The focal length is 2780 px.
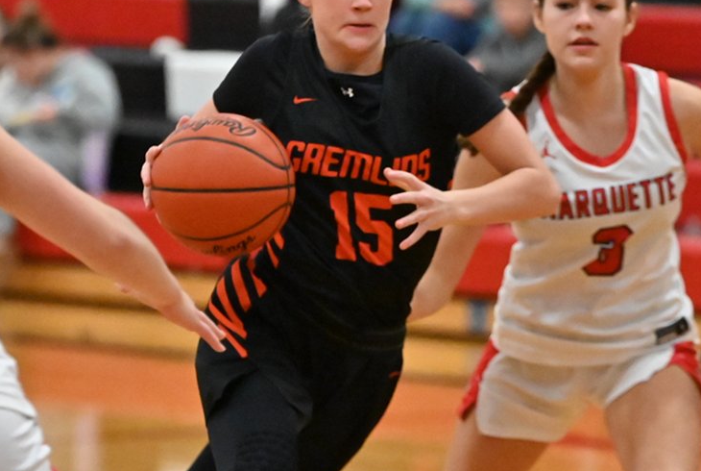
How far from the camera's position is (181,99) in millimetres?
17471

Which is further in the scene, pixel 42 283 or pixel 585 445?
pixel 42 283

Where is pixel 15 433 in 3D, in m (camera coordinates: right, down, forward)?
(-0.55, 0.33, 4.62)

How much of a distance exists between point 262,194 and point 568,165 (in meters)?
1.35

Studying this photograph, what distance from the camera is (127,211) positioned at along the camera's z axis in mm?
15548

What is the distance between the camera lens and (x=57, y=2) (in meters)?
19.0

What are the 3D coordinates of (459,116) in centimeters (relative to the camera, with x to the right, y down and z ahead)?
(24, -27, 622)

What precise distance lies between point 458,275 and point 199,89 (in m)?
10.3

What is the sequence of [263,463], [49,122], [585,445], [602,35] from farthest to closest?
[49,122] → [585,445] → [602,35] → [263,463]

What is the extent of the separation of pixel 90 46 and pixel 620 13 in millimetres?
12237

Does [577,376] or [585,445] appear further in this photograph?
[585,445]

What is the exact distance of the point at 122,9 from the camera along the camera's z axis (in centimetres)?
1885

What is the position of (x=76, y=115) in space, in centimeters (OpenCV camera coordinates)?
(-156, -68, 1584)

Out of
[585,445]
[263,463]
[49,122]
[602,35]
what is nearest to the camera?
[263,463]

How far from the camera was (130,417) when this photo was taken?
1202 centimetres

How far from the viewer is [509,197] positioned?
604 cm

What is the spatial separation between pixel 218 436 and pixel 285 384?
0.75ft

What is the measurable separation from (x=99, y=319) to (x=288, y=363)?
29.7 feet

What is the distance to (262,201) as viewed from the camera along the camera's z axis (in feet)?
19.5

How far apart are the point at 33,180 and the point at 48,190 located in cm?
4

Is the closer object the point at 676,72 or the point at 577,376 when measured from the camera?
the point at 577,376

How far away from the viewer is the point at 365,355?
6.29 m

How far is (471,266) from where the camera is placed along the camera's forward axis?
14.0m
